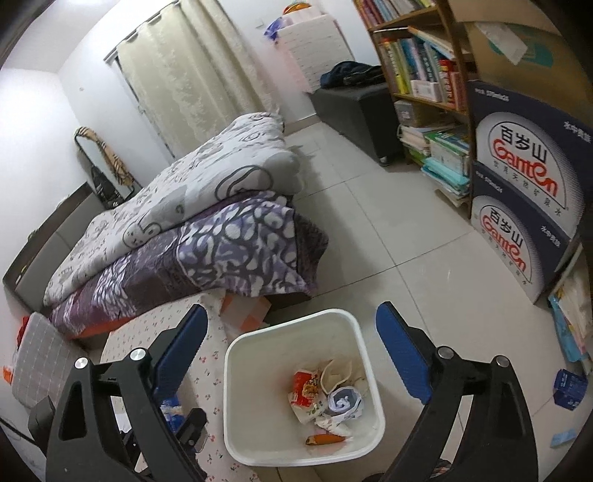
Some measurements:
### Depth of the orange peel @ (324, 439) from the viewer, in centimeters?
36.1 cm

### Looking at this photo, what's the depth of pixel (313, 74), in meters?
1.425 m

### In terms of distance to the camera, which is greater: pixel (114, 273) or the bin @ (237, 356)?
pixel (114, 273)

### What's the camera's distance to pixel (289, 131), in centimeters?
218.8 cm

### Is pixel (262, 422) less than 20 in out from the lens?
yep

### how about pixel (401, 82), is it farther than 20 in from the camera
yep

